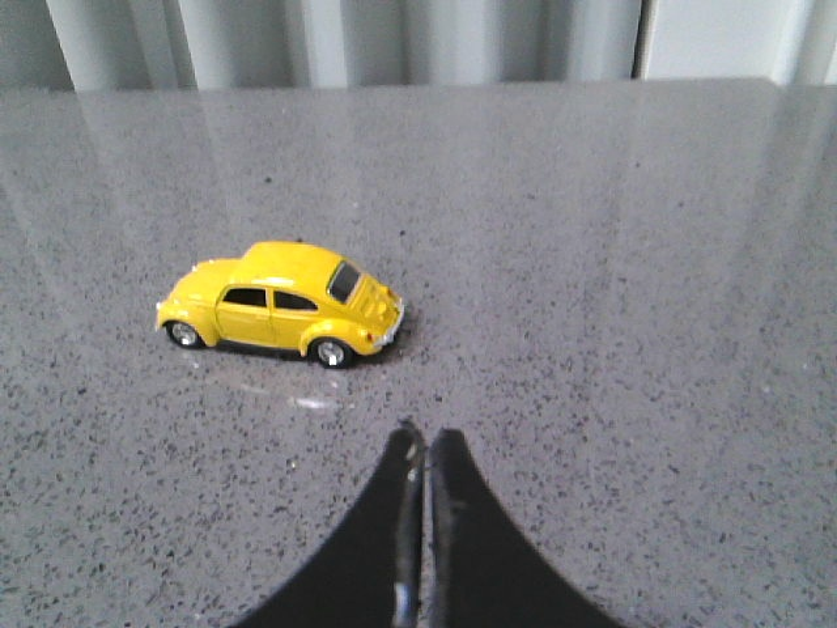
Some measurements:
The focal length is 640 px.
Query: How much jaw opening does the yellow beetle require?
Result: Edge to edge, the yellow beetle spans 1.9 inches.
Query: What is the longest dimension of the yellow beetle?
Result: The estimated length of the yellow beetle is 4.1 inches.
Query: Please report the distance between the lens and the yellow beetle.
Result: The distance between the lens and the yellow beetle is 10.6 inches.
